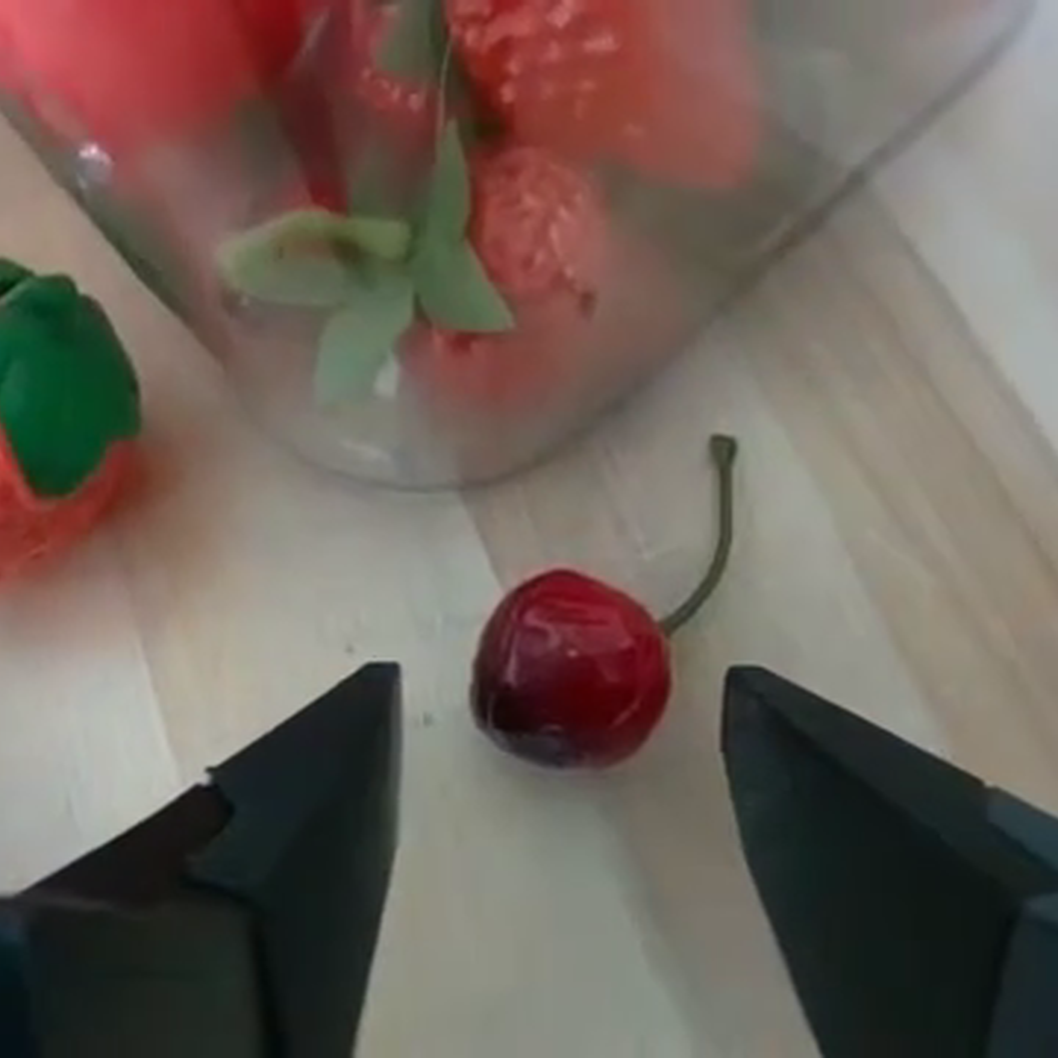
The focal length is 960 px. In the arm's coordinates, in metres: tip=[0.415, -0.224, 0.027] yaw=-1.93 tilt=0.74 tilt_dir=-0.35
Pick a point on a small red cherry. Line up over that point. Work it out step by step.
Small red cherry: pixel (571, 674)
Spot straight below the gripper: (566, 704)
Offset right in the picture ~ 0.000 m
Offset up in the picture ~ 0.002 m
Picture right, in the arm's axes = (cos(yaw), sin(yaw)) = (cos(-1.93), sin(-1.93)) = (-0.352, -0.936)
Picture up, in the arm's axes = (-sin(yaw), cos(yaw)) = (0.936, -0.352)
Move = offset right * picture right + offset up * picture up = 0.000 * (-0.352, -0.936) + 0.002 * (0.936, -0.352) = (0.002, -0.001) m
Target = tip + move = (0.415, -0.224) + (0.002, -0.001) = (0.417, -0.225) m
Distance to move = sqrt(0.002**2 + (-0.001)**2) = 0.002 m
Lined up before the move (within 0.02 m)? 0.002 < 0.02, so yes
